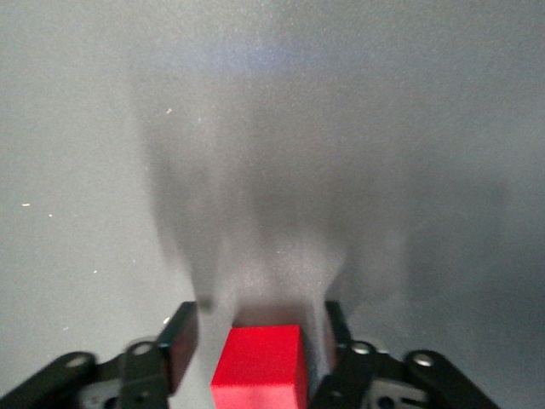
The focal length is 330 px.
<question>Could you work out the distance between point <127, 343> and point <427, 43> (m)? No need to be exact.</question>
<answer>About 0.19 meters, straight-line.</answer>
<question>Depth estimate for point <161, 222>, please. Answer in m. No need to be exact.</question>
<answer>Roughly 0.15 meters.</answer>
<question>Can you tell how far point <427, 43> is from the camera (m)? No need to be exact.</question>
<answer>It's 0.11 meters away.</answer>
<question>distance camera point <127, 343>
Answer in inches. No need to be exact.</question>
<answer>Estimated at 7 inches.</answer>
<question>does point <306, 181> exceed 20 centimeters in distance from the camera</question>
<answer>no</answer>
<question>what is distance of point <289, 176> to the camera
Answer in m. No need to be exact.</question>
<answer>It's 0.13 meters away.</answer>
